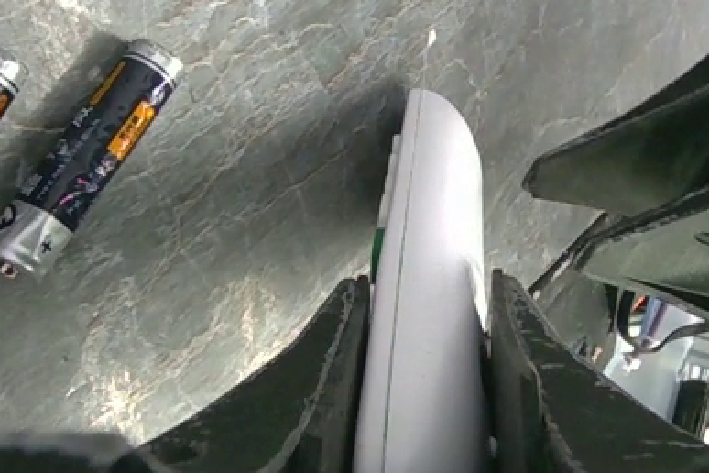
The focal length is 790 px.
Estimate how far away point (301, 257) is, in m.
0.192
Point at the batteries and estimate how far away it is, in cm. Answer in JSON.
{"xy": [81, 156], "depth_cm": 12.0}
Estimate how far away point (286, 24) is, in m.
0.169
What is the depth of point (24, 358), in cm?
12.9
